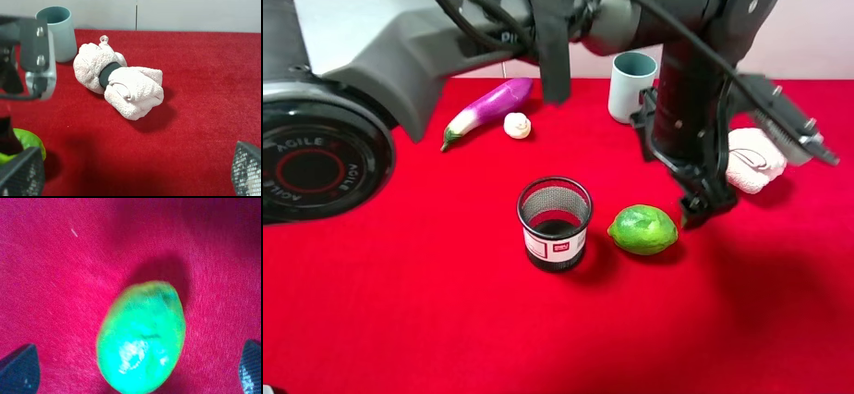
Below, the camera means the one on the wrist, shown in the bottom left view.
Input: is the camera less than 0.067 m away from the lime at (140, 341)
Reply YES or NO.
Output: NO
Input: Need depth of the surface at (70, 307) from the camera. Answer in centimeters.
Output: 21.4 cm
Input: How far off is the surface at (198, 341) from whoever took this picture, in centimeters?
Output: 22.6 cm
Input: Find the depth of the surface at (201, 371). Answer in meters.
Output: 0.236 m
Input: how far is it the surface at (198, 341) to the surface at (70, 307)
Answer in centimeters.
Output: 11.9 cm
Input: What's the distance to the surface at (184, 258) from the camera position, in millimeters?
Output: 203 mm
